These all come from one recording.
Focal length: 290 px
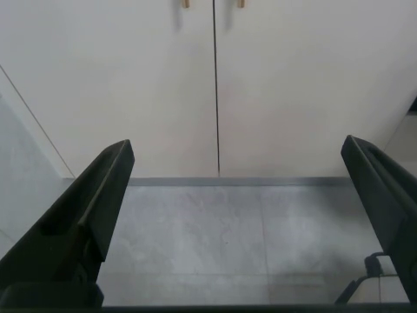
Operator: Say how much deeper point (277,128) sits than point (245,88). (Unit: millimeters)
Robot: 84 millimetres.
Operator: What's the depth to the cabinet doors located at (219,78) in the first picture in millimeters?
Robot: Estimated at 532 millimetres.
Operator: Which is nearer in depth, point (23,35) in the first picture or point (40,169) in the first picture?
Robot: Looks like point (23,35) in the first picture.
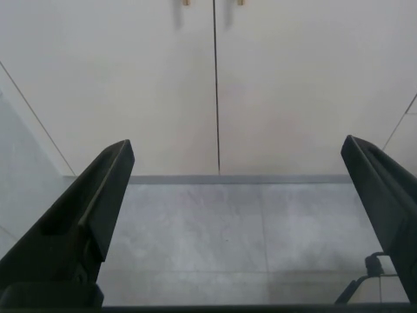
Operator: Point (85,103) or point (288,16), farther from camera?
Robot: It's point (85,103).
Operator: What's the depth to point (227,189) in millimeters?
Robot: I'd estimate 882 millimetres.
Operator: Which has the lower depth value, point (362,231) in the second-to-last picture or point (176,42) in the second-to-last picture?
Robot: Point (176,42) in the second-to-last picture is closer.
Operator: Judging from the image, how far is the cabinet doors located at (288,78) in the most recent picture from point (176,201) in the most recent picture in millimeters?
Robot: My estimate is 500 millimetres.
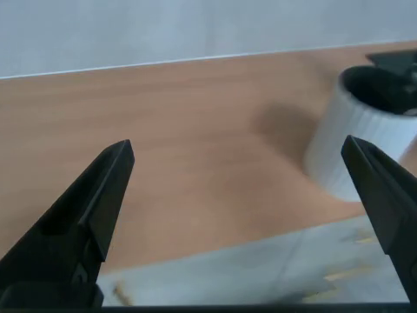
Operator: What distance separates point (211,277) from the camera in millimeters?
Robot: 600 millimetres or so.
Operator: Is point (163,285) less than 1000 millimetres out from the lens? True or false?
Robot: True.
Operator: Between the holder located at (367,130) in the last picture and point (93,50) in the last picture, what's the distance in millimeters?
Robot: Just about 679 millimetres.
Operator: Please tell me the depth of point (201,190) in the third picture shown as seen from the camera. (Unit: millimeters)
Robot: Depth: 510 millimetres.
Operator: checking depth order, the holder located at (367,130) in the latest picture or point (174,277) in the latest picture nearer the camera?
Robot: That's the holder located at (367,130) in the latest picture.
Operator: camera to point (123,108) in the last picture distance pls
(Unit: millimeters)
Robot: Estimated at 655 millimetres.
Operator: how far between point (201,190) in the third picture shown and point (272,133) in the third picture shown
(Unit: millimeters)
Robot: Roughly 221 millimetres.
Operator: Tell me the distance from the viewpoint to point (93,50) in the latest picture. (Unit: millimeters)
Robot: Approximately 749 millimetres.
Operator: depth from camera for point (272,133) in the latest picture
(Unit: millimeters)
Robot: Around 621 millimetres.
